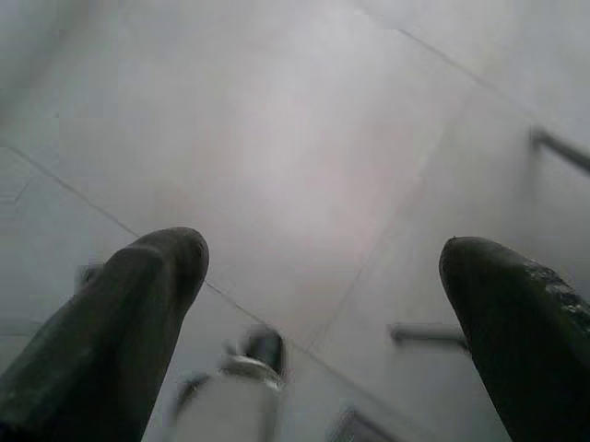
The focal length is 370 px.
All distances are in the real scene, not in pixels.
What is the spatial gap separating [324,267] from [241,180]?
20.0 centimetres

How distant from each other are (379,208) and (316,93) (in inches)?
8.73

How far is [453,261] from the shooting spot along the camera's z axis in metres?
0.095

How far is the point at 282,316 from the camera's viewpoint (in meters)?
0.609

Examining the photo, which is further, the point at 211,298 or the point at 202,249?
the point at 211,298

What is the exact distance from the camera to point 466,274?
88mm

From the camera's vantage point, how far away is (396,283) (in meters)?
0.610

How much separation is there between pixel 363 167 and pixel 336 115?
0.326 feet

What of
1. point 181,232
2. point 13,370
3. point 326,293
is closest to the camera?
point 13,370

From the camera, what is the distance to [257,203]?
62.0 cm

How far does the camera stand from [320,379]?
0.601m

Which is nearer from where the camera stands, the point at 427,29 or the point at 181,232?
the point at 181,232

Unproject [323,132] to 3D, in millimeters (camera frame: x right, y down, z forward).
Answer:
(47, -143, 626)

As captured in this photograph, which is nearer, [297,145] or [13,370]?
[13,370]

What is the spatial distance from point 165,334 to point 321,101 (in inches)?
23.61

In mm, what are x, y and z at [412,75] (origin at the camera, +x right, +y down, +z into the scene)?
(200, -241, 630)

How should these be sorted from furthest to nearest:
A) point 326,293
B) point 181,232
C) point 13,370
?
point 326,293 > point 181,232 > point 13,370

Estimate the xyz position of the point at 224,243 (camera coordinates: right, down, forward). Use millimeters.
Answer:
(-118, 45, 618)

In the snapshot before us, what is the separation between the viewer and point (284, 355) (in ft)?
1.960

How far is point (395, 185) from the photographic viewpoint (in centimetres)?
62.0

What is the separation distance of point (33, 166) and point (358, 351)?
2.121 ft

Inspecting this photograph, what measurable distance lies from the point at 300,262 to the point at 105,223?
1.108 feet

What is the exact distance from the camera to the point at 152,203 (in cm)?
62.7
